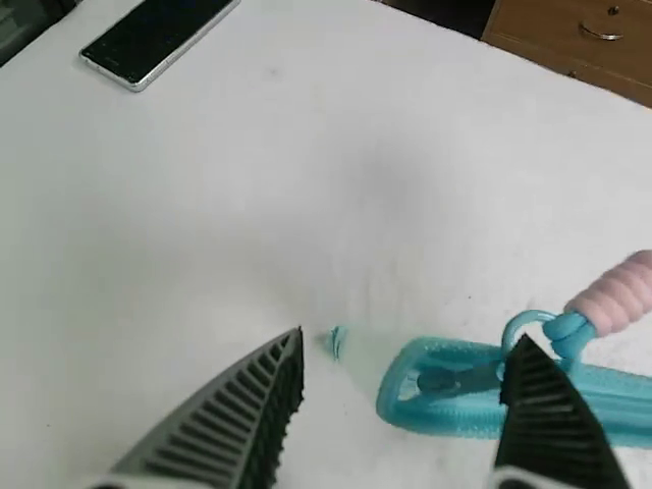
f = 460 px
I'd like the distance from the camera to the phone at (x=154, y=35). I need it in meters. 0.399 meters
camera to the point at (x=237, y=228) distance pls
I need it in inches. 13.8 inches
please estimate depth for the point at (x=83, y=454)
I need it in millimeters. 291 millimeters
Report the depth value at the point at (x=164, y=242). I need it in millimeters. 342 millimeters
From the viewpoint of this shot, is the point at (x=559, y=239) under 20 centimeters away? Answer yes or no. No
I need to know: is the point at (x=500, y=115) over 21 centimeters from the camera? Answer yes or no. Yes
